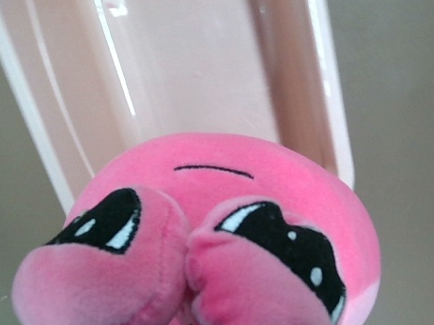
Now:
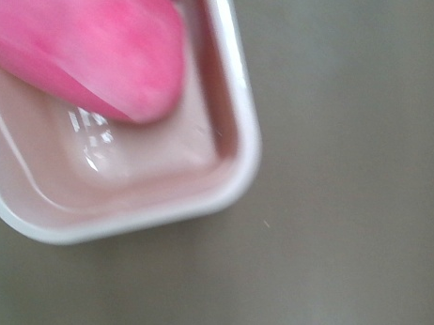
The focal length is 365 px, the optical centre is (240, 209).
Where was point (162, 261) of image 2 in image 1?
hidden
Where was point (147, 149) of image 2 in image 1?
hidden
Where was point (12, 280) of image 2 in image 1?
hidden
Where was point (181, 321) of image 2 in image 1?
out of view
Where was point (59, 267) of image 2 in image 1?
hidden
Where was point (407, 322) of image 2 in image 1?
out of view
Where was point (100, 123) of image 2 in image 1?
hidden
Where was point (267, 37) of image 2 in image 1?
[344, 54]
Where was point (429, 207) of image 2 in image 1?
out of view
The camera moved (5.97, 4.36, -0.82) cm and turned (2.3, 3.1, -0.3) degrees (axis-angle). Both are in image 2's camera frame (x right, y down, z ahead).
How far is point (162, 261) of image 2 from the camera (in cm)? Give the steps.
Same point in image 1: hidden, so can't triangulate
Depth by eye ≈ 47.4 cm
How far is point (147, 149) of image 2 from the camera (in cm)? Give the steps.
Same point in image 1: hidden, so can't triangulate
Depth by eye ≈ 41.8 cm
